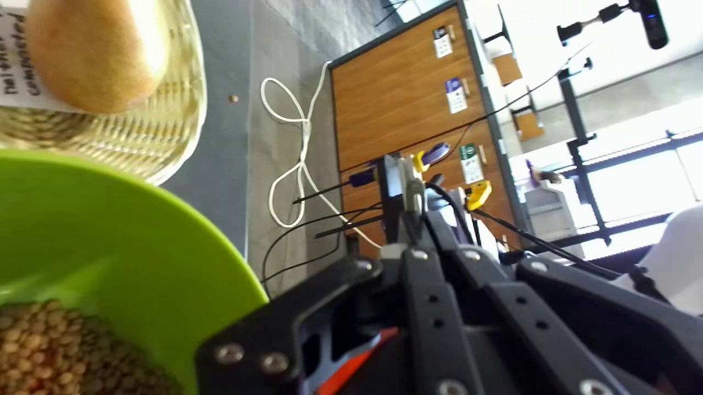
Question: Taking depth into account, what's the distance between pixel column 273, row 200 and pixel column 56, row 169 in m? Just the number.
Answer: 1.66

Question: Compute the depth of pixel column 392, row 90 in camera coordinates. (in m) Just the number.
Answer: 2.27

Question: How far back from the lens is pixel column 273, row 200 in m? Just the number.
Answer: 1.77

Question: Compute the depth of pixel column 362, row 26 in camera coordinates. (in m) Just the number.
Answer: 3.51

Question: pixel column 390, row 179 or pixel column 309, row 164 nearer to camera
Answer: pixel column 390, row 179

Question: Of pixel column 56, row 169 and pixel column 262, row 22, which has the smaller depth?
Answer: pixel column 56, row 169

